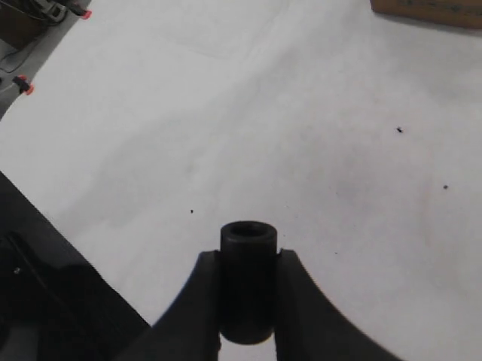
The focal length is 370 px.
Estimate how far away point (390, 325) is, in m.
0.30
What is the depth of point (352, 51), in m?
0.41
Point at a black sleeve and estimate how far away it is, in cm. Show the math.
Pixel: (248, 286)
Edges: (248, 221), (248, 344)
Span in pixels = 344 - 221 = 123 px
Actual span ≈ 3.6 cm
Distance from the camera = focal length · actual span / span in pixels = 370 · 3.6 / 123 = 10.8 cm
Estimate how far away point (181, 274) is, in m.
0.39
